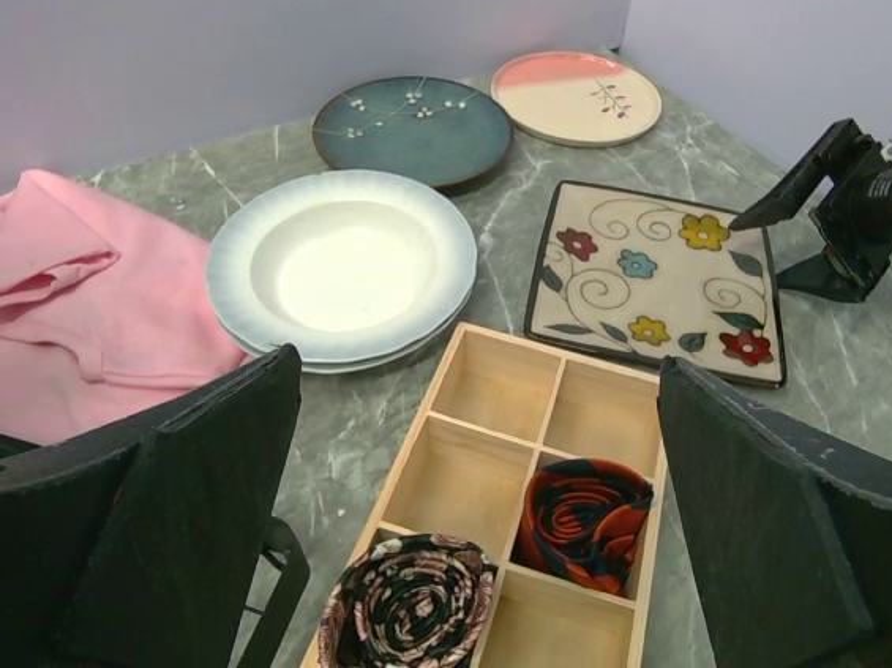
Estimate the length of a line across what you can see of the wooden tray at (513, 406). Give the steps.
True span ≈ 15.8 cm
Edges: (390, 473), (655, 545)
Span in pixels = √((655 - 390)² + (545 - 473)²) = 275 px
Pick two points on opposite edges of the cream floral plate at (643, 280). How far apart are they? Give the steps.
True span ≈ 21.6 cm
Edges: (537, 260), (776, 302)
Span in pixels = √((776 - 537)² + (302 - 260)²) = 243 px
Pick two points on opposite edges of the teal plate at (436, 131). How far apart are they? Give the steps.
True span ≈ 20.9 cm
Edges: (321, 110), (508, 146)
Span in pixels = √((508 - 321)² + (146 - 110)²) = 190 px
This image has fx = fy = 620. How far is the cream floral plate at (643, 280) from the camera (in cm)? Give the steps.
Distance = focal length × true span / span in pixels = 620 × 21.6 / 243 = 55.1 cm
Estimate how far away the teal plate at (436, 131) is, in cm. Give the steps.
Distance = focal length × true span / span in pixels = 620 × 20.9 / 190 = 68.2 cm
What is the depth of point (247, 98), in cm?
65.5
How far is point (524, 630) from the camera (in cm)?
35.8
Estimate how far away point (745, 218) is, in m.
0.53
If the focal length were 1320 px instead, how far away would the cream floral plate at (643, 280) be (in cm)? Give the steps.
Distance = focal length × true span / span in pixels = 1320 × 21.6 / 243 = 117.3 cm
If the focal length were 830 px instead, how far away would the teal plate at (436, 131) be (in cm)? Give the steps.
Distance = focal length × true span / span in pixels = 830 × 20.9 / 190 = 91.3 cm
